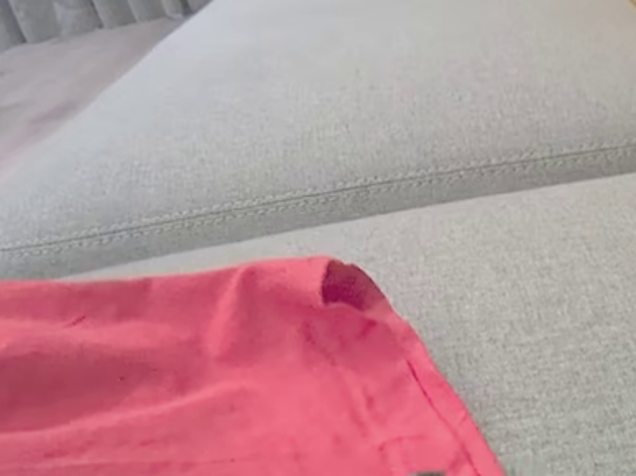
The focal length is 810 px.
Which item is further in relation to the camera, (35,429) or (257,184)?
(257,184)

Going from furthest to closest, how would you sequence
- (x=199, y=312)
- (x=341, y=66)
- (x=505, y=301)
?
(x=341, y=66) > (x=505, y=301) > (x=199, y=312)

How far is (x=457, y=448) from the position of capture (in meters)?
0.20

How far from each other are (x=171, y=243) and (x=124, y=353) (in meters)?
0.36

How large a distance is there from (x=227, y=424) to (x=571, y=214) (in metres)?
0.20

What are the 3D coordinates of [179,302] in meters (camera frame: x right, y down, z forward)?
(-0.036, 0.019, 0.250)

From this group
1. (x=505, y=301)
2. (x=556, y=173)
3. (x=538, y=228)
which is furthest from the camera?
(x=556, y=173)

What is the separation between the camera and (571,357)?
23.9 cm

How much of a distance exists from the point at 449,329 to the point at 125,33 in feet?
11.29

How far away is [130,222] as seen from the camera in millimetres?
595

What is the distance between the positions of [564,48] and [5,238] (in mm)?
418

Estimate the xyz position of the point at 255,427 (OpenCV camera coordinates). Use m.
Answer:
(-0.015, 0.045, 0.203)

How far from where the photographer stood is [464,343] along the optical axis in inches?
10.27

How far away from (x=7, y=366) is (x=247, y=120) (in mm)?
436

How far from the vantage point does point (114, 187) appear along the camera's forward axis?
619mm

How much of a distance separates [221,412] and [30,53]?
3.58 metres

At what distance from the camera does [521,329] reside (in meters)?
0.26

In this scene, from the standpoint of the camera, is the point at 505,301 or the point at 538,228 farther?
the point at 538,228

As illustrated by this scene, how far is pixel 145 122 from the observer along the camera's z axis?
2.265 ft

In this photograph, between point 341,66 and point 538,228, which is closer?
point 538,228

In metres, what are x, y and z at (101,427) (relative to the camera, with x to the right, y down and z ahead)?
(-0.049, 0.044, 0.206)

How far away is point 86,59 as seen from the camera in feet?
10.60

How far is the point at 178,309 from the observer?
24.9 centimetres
